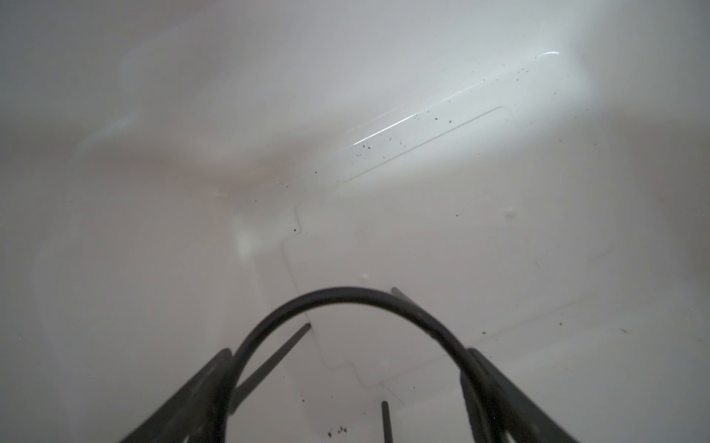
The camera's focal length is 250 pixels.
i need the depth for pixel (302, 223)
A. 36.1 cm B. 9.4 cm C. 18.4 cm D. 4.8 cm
C
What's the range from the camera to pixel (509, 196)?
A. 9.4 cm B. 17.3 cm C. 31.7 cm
B
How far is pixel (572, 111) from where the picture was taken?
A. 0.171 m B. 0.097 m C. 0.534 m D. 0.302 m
A
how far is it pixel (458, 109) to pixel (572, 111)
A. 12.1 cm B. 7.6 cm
B
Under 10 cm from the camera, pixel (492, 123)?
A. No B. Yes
A
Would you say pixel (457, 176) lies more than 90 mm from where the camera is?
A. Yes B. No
A
